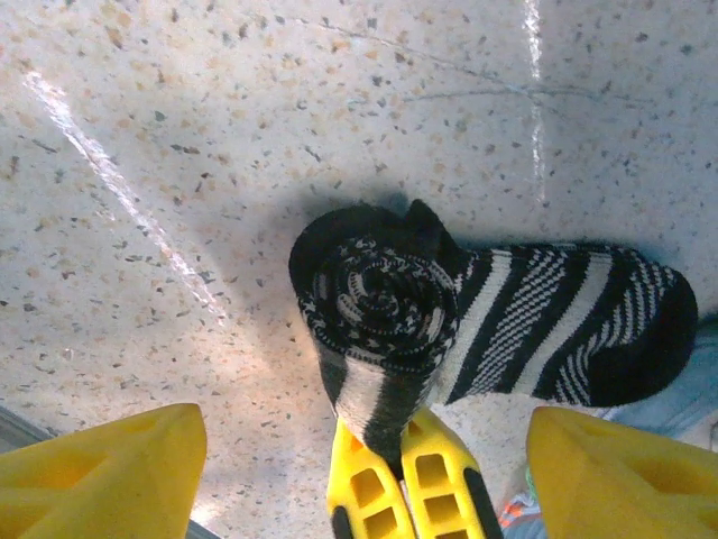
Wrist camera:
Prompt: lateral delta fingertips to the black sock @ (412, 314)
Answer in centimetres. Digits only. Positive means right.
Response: 1.3

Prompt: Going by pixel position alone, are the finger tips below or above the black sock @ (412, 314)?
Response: below

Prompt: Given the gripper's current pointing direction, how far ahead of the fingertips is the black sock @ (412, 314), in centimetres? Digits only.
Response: 3.3

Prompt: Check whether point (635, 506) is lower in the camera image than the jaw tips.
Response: yes

